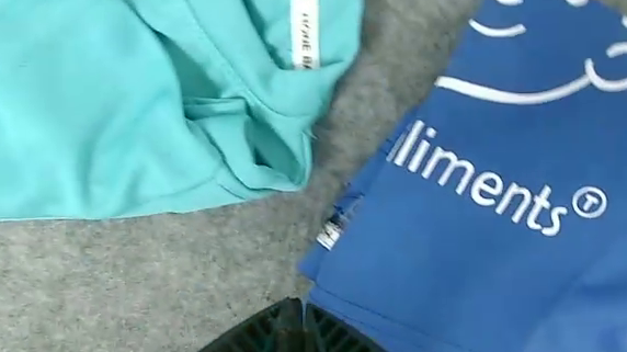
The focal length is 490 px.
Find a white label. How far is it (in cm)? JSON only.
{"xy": [305, 21], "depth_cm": 19.0}
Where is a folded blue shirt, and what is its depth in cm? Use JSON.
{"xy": [523, 223], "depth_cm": 20.3}
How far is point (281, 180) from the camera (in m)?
0.20
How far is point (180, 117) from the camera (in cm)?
19.0
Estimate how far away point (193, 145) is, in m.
0.19
